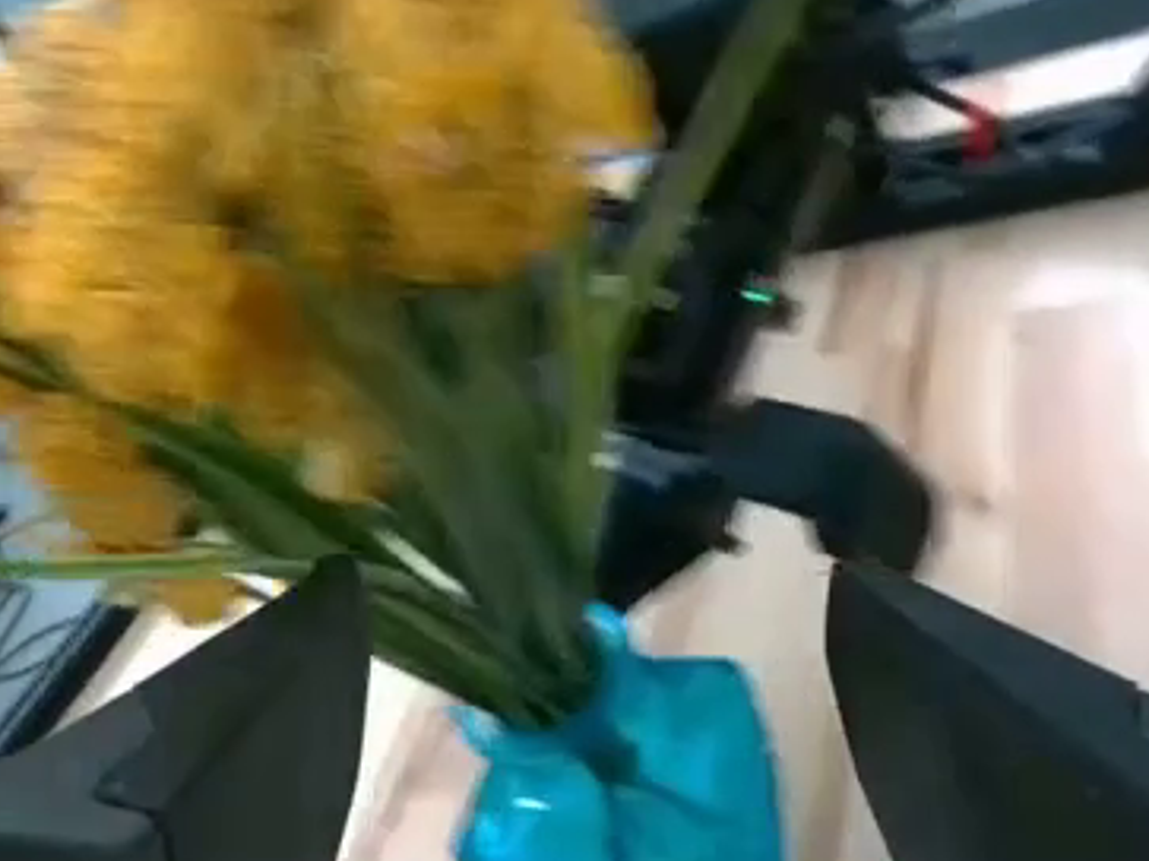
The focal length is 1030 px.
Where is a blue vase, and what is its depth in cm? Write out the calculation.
Location: (631, 792)
Opposite edges: (476, 796), (777, 796)
Apparent span = 777 - 476 = 301 px
Physical span: about 7.6 cm
Distance from the camera = focal length * physical span / apparent span = 1030 * 7.6 / 301 = 26.0 cm
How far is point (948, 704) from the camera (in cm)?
8.2
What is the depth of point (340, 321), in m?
0.122
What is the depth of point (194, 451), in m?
0.149
